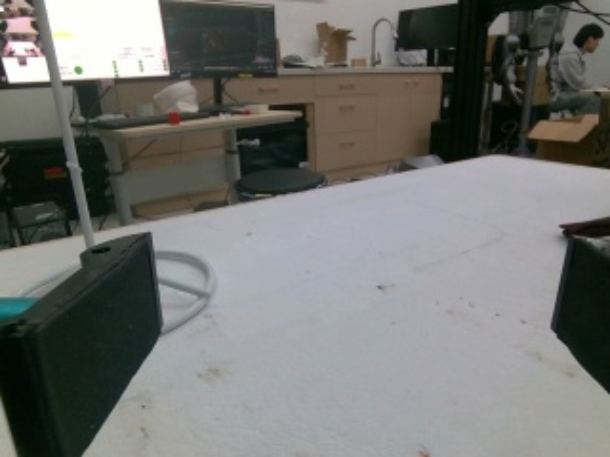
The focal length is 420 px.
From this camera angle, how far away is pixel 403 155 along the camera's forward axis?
11.589 ft

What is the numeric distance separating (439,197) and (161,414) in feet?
1.28

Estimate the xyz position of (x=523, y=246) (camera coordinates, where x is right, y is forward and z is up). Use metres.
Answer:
(0.181, 0.338, -0.015)

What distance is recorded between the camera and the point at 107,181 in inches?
103.41

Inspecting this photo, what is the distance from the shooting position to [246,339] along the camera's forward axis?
0.23 meters

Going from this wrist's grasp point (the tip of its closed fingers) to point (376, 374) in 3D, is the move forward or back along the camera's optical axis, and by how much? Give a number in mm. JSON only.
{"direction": "forward", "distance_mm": 89}

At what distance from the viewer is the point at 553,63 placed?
3.28 m

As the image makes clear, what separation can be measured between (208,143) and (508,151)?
263.8 cm

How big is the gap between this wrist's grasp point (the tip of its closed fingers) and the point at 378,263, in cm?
21.2

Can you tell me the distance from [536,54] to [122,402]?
3.77 metres

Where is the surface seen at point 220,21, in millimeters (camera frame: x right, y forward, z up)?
(-374, 1830, 914)

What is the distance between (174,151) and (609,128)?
2.36m

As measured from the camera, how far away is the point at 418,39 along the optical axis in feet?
11.54

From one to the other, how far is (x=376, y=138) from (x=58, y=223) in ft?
8.07

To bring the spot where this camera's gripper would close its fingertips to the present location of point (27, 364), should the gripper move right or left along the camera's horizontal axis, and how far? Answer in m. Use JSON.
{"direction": "left", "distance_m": 0.049}

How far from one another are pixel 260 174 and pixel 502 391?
1.38 m

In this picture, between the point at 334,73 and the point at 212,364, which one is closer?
the point at 212,364

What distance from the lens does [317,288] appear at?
0.939 feet

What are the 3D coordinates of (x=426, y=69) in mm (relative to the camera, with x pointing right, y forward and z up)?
(1000, 3382, 1314)

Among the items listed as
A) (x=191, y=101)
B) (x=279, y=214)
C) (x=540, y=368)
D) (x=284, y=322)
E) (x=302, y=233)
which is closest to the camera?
(x=540, y=368)

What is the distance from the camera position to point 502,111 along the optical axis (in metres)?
3.50

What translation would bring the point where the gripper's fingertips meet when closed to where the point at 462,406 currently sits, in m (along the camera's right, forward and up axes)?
(0.057, 0.066, -0.071)

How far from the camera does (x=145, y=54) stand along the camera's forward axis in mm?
1628

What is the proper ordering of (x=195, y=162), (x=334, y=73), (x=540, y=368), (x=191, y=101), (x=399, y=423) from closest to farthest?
1. (x=399, y=423)
2. (x=540, y=368)
3. (x=191, y=101)
4. (x=195, y=162)
5. (x=334, y=73)

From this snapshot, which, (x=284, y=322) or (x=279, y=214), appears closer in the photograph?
(x=284, y=322)

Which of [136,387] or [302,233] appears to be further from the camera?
[302,233]

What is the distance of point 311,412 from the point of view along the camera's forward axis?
0.18 metres
